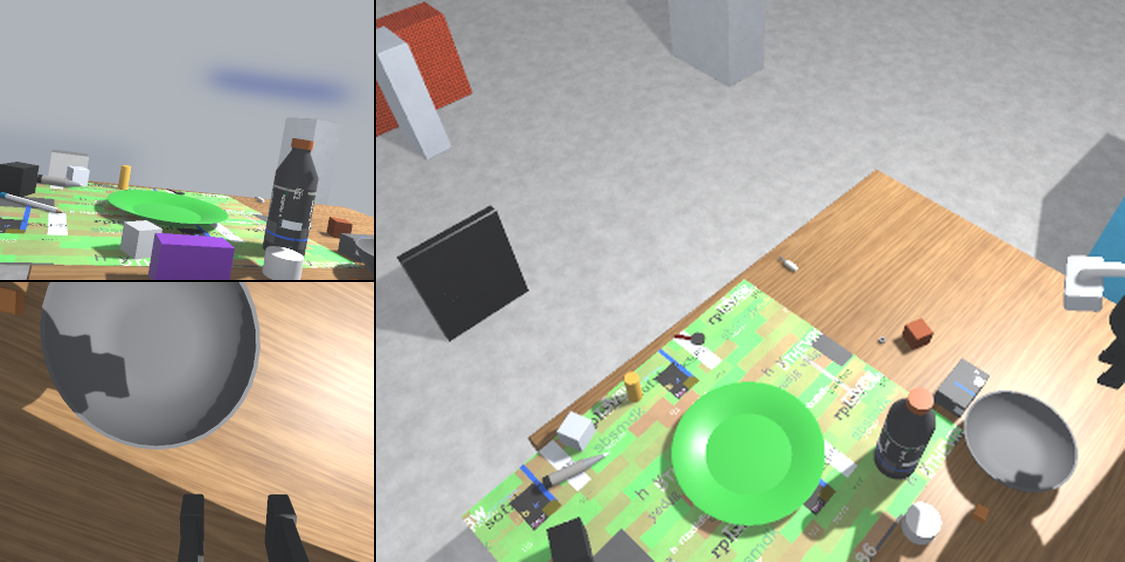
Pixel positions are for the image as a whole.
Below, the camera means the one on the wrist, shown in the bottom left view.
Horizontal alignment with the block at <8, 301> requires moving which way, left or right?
left

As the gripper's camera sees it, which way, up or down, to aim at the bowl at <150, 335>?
up

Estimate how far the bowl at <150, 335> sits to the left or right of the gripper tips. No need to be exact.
6 cm left

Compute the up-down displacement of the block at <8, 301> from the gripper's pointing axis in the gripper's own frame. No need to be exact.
8 cm up

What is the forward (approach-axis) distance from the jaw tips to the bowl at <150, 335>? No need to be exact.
16 cm

